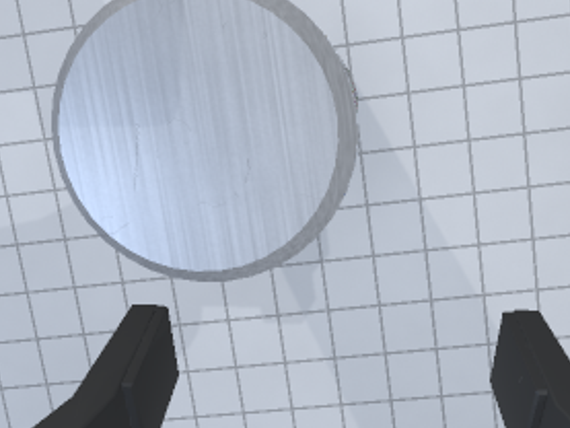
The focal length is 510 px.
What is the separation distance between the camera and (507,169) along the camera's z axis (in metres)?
0.213

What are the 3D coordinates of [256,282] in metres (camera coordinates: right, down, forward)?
(-0.012, 0.031, 0.243)

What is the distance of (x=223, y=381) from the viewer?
258 millimetres

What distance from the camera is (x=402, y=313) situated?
23.7 centimetres

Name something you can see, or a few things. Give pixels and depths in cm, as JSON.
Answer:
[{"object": "can", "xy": [204, 126], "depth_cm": 10.3}]

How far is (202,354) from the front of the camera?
0.256 metres

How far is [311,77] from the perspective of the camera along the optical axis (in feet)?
0.321

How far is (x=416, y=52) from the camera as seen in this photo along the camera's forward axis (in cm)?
20.7

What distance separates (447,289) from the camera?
9.09 inches

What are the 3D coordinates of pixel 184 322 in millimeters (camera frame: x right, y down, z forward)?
(-47, 50, 254)

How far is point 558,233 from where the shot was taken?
217mm
